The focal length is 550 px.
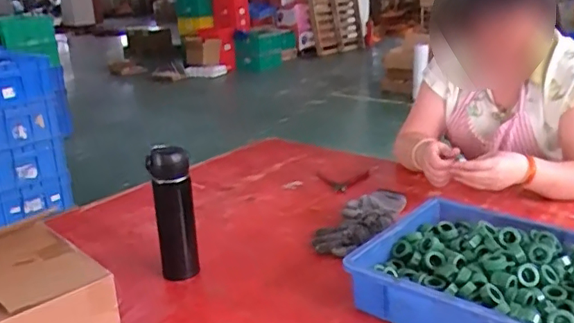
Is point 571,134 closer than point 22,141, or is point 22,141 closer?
point 571,134

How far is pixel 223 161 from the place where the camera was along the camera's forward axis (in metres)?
1.45

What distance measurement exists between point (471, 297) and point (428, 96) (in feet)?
2.45

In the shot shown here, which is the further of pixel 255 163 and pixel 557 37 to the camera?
pixel 255 163

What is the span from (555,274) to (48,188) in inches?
92.01

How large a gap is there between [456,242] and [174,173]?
443 mm

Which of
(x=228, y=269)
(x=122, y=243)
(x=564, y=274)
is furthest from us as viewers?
(x=122, y=243)

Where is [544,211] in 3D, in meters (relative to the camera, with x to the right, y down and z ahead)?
(0.499, 0.097, 1.063)

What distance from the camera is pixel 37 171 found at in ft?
8.31

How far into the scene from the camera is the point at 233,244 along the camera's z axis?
0.98m

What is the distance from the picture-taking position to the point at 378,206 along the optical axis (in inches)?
42.31

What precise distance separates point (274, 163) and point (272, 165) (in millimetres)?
12

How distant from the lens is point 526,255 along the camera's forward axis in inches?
30.30

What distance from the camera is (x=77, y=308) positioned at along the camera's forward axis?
66.7 centimetres

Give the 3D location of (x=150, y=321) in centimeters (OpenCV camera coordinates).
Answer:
(-19.4, 22.8, 77.9)

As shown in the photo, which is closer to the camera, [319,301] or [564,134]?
[319,301]

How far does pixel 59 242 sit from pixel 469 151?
89.7 cm

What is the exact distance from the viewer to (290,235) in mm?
1042

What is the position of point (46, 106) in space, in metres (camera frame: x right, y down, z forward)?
(-1.090, -0.249, 2.482)

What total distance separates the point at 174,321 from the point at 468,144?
0.81 m

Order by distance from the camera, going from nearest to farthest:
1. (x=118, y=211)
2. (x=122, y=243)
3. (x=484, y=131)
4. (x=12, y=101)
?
1. (x=122, y=243)
2. (x=118, y=211)
3. (x=484, y=131)
4. (x=12, y=101)

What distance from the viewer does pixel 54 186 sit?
8.445ft

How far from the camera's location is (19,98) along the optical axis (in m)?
2.36
